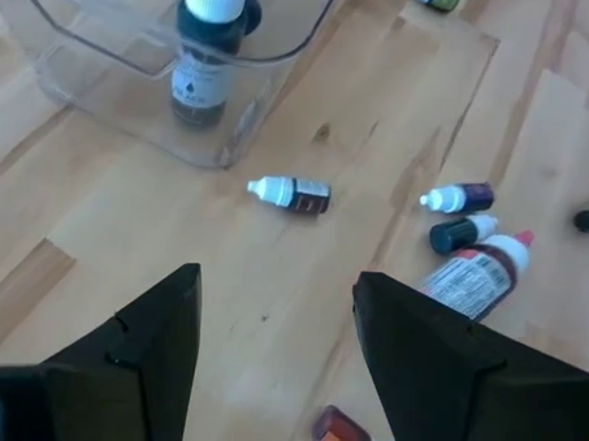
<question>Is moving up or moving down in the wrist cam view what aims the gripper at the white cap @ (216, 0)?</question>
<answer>up</answer>
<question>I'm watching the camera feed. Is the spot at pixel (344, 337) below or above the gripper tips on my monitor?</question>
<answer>below</answer>
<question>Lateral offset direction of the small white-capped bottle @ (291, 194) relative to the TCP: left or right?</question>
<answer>right</answer>
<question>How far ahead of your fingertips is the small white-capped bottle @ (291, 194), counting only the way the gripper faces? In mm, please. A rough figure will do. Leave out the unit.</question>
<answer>141</answer>
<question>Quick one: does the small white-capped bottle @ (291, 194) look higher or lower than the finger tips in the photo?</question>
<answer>higher</answer>
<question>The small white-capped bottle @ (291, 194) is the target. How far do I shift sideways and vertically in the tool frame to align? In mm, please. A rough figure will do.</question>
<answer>right by 17 and down by 20</answer>
